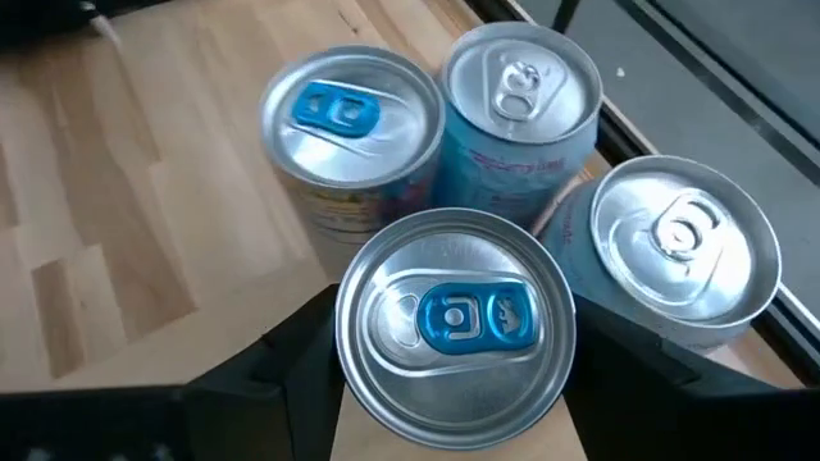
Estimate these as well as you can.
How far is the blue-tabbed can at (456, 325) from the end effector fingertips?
About 2.1 centimeters from the blue-tabbed can at (456, 325).
